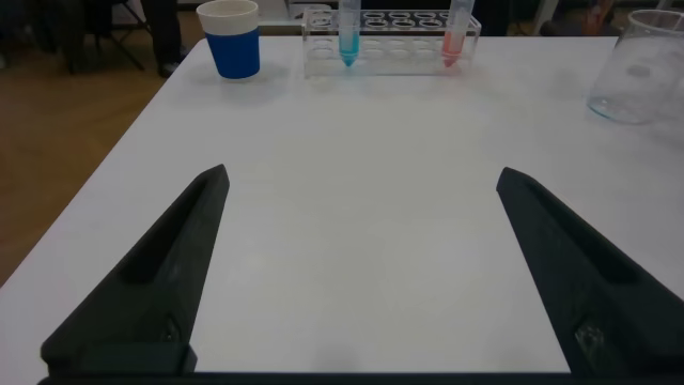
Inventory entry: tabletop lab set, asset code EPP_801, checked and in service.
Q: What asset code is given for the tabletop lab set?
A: EPP_801
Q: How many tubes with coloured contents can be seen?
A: There are two.
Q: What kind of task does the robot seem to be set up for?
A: It seems to be set up for handling lab items on a white table, though the gripper isn't holding anything yet.
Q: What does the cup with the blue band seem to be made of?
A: It seems to be made of paper.
Q: what is distance of the surface at (233, 286) to the camera
(in inches)
A: 10 in
Q: Estimate how far from the lens the rack at (390, 43) is. (in inches)
A: 19 in
